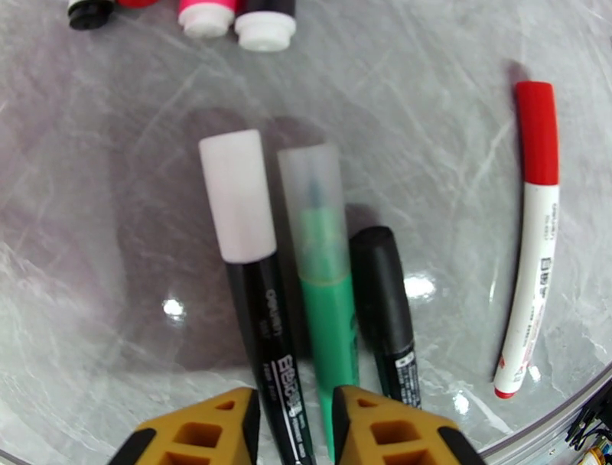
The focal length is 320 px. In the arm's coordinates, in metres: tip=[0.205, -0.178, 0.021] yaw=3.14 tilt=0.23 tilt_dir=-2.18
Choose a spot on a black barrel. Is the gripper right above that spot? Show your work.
Black barrel: pixel (268, 343)
Going straight down, the gripper lands at: (304, 388)
Offset right in the picture ≈ -0.010 m
Offset up in the picture ≈ 0.020 m
Picture right, in the arm's axes = (cos(yaw), sin(yaw)) = (cos(3.14), sin(3.14)) = (-1.000, 0.002)
Picture up, in the arm's axes = (-sin(yaw), cos(yaw)) = (-0.002, -1.000)
Move = offset right × picture right + offset up × picture up = -0.010 × (-1.000, 0.002) + 0.020 × (-0.002, -1.000) = (0.010, -0.020) m
New position = tip + move = (0.205, -0.178) + (0.010, -0.020) = (0.215, -0.198) m
Length of the move = √(0.010² + (-0.020)²) = 0.022 m
Lined up (within 0.02 m)? 0.022 ≥ 0.02, so no
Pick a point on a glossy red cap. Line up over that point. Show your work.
Glossy red cap: pixel (537, 132)
Going straight down, the gripper lands at: (304, 388)
Offset right in the picture ≈ 0.084 m
Offset up in the picture ≈ 0.085 m
Picture right, in the arm's axes = (cos(yaw), sin(yaw)) = (cos(3.14), sin(3.14)) = (-1.000, 0.002)
Picture up, in the arm's axes = (-sin(yaw), cos(yaw)) = (-0.002, -1.000)
Move = offset right × picture right + offset up × picture up = 0.084 × (-1.000, 0.002) + 0.085 × (-0.002, -1.000) = (-0.084, -0.085) m
New position = tip + move = (0.205, -0.178) + (-0.084, -0.085) = (0.121, -0.263) m
Length of the move = √((-0.084)² + (-0.085)²) = 0.120 m
Lined up already (within 0.02 m)? 0.120 ≥ 0.02, so no
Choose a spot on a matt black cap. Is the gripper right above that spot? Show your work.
Matt black cap: pixel (378, 280)
Going straight down, the gripper lands at: (304, 388)
Offset right in the picture ≈ 0.021 m
Offset up in the picture ≈ 0.036 m
Picture right, in the arm's axes = (cos(yaw), sin(yaw)) = (cos(3.14), sin(3.14)) = (-1.000, 0.002)
Picture up, in the arm's axes = (-sin(yaw), cos(yaw)) = (-0.002, -1.000)
Move = offset right × picture right + offset up × picture up = 0.021 × (-1.000, 0.002) + 0.036 × (-0.002, -1.000) = (-0.021, -0.036) m
New position = tip + move = (0.205, -0.178) + (-0.021, -0.036) = (0.184, -0.214) m
Length of the move = √((-0.021)² + (-0.036)²) = 0.042 m
Lined up (within 0.02 m)? 0.042 ≥ 0.02, so no
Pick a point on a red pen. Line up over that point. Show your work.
Red pen: pixel (527, 252)
Going straight down, the gripper lands at: (304, 388)
Offset right in the picture ≈ 0.088 m
Offset up in the picture ≈ 0.039 m
Picture right, in the arm's axes = (cos(yaw), sin(yaw)) = (cos(3.14), sin(3.14)) = (-1.000, 0.002)
Picture up, in the arm's axes = (-sin(yaw), cos(yaw)) = (-0.002, -1.000)
Move = offset right × picture right + offset up × picture up = 0.088 × (-1.000, 0.002) + 0.039 × (-0.002, -1.000) = (-0.088, -0.039) m
New position = tip + move = (0.205, -0.178) + (-0.088, -0.039) = (0.117, -0.217) m
Length of the move = √((-0.088)² + (-0.039)²) = 0.096 m
Lined up already (within 0.02 m)? 0.096 ≥ 0.02, so no
